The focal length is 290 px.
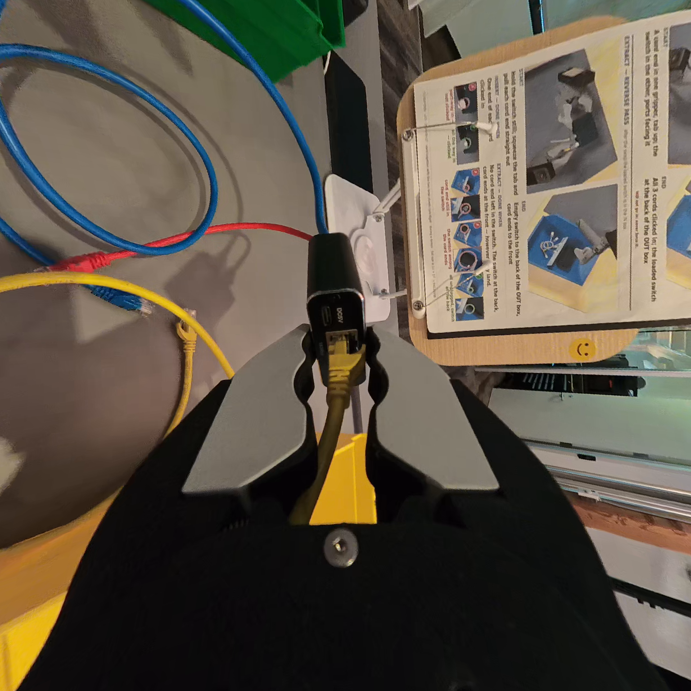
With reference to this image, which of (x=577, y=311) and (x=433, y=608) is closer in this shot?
(x=433, y=608)

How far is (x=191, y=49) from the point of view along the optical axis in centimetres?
27.7

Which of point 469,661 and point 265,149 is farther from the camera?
point 265,149

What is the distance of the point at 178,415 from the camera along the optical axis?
0.844 feet

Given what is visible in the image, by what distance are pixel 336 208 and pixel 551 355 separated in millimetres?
348

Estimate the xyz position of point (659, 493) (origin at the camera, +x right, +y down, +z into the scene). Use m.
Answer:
(3.611, 1.703, 3.334)

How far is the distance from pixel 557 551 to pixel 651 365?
497.7 centimetres

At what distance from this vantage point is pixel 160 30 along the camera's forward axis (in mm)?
256

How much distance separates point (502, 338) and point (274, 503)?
0.34 m

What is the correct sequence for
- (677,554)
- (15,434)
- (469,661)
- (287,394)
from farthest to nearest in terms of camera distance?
1. (677,554)
2. (15,434)
3. (287,394)
4. (469,661)

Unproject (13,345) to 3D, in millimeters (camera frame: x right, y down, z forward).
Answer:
(-214, 0, 187)

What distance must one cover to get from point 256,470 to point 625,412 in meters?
4.91

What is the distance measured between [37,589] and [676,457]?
15.052 ft

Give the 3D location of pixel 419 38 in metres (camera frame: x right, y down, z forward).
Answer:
(0.654, -2.728, 2.577)

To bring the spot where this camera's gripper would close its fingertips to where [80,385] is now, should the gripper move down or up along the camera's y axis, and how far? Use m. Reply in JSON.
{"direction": "down", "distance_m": 0.036}

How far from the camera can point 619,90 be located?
0.926ft

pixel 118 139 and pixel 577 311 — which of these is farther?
pixel 577 311

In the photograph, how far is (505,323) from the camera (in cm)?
33.6

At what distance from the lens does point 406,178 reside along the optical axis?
33.2 centimetres

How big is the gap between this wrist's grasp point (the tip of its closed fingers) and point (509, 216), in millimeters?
289

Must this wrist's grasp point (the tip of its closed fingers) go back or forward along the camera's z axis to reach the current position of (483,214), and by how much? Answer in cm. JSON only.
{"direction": "forward", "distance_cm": 18.3}

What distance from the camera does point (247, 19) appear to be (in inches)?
10.47

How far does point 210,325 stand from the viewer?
11.40 inches

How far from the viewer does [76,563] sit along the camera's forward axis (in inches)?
6.06

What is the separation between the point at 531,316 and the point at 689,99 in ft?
0.78

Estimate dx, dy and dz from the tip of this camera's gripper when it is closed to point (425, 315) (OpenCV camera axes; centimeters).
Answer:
(10.0, -3.1, 21.3)

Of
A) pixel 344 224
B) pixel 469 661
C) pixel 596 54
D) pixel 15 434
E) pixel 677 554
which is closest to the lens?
pixel 469 661
